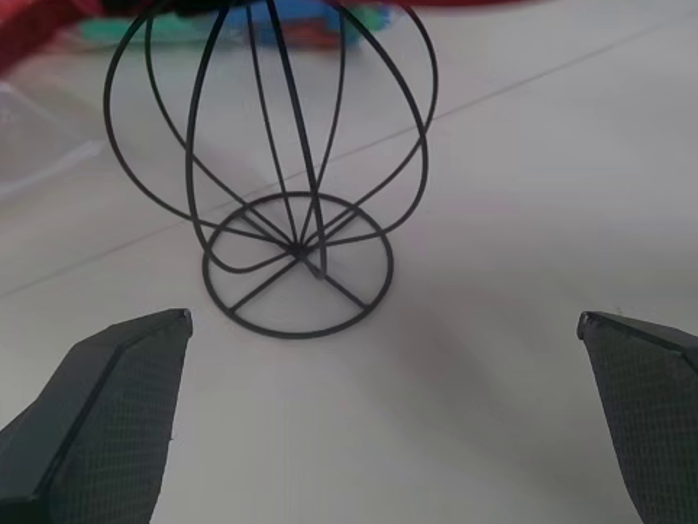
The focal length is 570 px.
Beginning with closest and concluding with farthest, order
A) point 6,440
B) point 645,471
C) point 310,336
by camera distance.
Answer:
point 6,440 < point 645,471 < point 310,336

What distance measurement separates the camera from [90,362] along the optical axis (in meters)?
0.07

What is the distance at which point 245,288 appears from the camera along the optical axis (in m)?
0.36

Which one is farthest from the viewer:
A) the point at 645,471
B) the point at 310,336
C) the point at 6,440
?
the point at 310,336

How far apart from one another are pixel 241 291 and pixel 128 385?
28.7 cm

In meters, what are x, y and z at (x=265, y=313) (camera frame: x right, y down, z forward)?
(-0.051, 0.032, 0.348)

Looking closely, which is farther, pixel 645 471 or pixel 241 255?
pixel 241 255

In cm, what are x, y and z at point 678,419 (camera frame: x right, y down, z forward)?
(4.4, 2.1, 7.6)

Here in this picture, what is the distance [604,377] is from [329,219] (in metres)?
0.31

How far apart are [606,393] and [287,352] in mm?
250

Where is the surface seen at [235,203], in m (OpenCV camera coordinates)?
(-0.080, -0.041, 0.406)

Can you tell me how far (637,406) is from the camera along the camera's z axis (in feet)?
0.28

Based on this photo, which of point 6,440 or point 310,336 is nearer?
point 6,440

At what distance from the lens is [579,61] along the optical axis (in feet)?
1.79

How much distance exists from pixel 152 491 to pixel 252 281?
11.25 inches

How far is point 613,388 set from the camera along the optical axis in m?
0.09

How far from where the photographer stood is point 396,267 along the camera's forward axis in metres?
0.37

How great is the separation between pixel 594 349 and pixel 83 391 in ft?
0.26

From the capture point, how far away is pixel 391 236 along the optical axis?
389mm

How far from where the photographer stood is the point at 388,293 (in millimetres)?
359

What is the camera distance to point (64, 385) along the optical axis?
0.223ft

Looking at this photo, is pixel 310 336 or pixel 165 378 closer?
pixel 165 378

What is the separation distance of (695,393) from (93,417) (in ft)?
0.24
